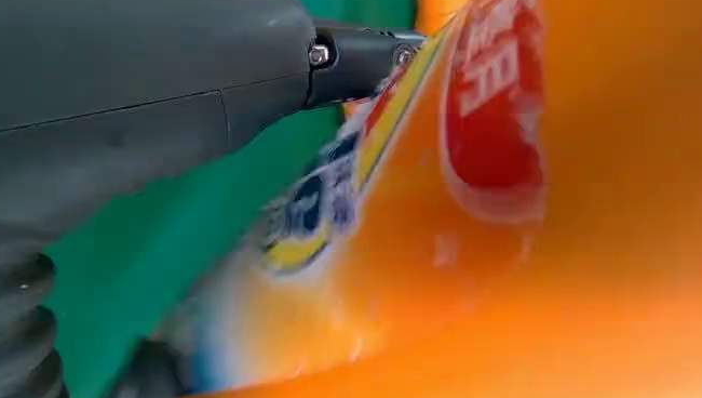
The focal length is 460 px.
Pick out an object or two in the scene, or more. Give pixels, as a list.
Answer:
- bottle [574, 262]

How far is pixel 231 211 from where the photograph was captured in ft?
1.120

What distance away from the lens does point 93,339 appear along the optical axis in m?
0.277

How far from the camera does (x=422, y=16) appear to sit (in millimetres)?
439

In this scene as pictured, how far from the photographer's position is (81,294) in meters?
0.267

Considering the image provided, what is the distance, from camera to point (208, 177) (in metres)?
0.323
